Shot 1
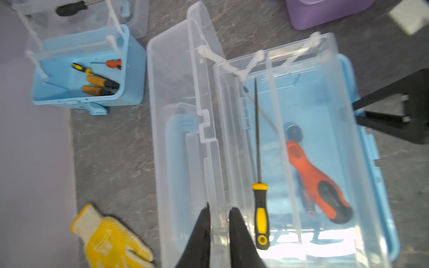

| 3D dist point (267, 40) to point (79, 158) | 54 centimeters |
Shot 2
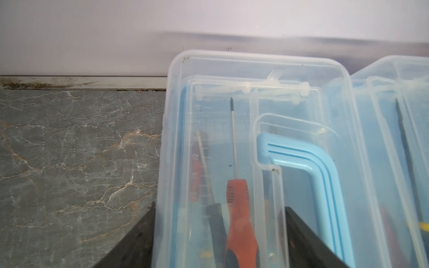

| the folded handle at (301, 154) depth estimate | 10 centimeters |
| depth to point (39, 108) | 21 centimeters |
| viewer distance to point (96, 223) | 19 centimeters |
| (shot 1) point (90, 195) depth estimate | 38 centimeters |
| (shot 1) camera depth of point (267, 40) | 32 centimeters |
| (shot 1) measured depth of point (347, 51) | 28 centimeters |
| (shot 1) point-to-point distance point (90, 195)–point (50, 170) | 12 centimeters |
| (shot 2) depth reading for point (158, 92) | 23 centimeters |
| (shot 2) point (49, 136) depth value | 21 centimeters |
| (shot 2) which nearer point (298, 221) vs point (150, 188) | point (298, 221) |
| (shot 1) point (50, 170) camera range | 39 centimeters |
